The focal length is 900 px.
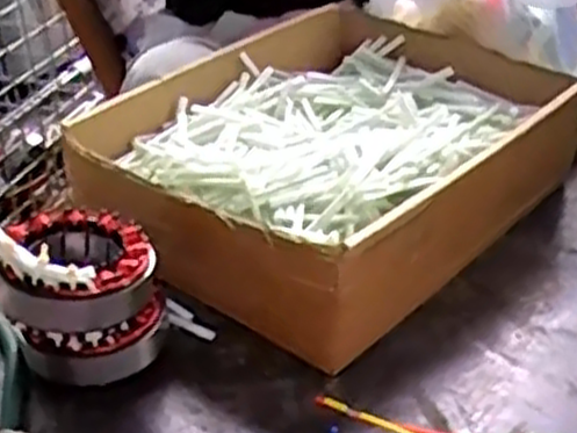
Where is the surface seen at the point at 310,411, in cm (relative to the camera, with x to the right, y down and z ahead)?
(1.2, 11.0, 50.7)

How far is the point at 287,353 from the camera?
54.6cm

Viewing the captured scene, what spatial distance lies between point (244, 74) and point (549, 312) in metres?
0.291

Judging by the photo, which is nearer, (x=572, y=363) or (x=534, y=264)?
(x=572, y=363)

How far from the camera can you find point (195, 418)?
50.0cm

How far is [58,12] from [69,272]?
3.170 ft

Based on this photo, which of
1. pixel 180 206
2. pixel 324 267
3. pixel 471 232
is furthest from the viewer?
pixel 471 232

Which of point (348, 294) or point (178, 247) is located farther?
point (178, 247)

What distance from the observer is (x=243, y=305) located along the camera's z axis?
55.3 centimetres

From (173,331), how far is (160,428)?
75 mm

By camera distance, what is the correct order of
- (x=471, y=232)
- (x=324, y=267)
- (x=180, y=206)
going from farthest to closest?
(x=471, y=232) → (x=180, y=206) → (x=324, y=267)

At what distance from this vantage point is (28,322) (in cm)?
48.6

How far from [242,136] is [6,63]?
82.6cm

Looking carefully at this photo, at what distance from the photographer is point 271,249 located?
1.632ft

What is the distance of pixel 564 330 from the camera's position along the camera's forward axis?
1.867 feet

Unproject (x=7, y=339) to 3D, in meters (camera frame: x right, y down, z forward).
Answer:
(-0.162, 0.071, 0.518)

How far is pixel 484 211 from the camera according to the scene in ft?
2.001

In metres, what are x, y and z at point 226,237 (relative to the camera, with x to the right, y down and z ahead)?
(-0.036, 0.012, 0.525)

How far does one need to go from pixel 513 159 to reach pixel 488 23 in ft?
0.670

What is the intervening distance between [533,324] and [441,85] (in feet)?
0.759

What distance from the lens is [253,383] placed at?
0.530m

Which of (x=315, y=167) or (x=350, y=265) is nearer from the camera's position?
(x=350, y=265)

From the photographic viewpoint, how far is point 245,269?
0.528 m
